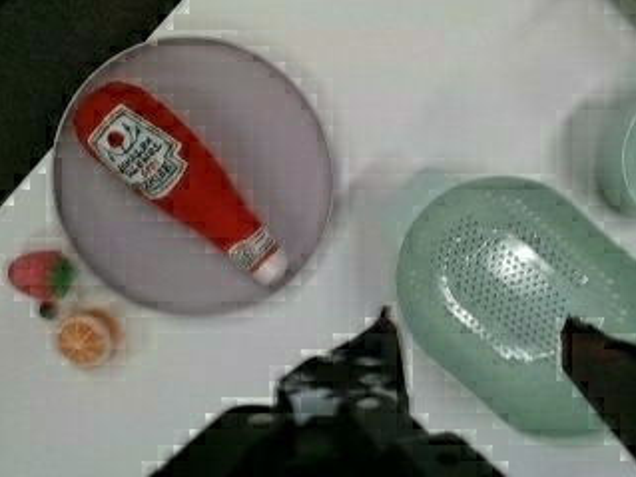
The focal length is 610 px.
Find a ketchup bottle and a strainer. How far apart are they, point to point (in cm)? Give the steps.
Ketchup bottle: at (178, 182), depth ≈ 50.7 cm
Strainer: at (533, 298), depth ≈ 53.5 cm
Gap in the image plane ≈ 31.7 cm
Depth gap = 53.5 - 50.7 = 2.8 cm
Straight-line distance = √(gap in the image plane² + depth gap²) = √(31.7² + 2.8²) = 31.8 cm
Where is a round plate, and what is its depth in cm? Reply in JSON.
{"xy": [274, 126], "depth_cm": 56.3}
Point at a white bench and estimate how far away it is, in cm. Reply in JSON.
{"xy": [451, 96], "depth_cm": 58.1}
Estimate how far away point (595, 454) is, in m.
0.58
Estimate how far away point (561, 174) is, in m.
0.58
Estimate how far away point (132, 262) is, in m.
0.56
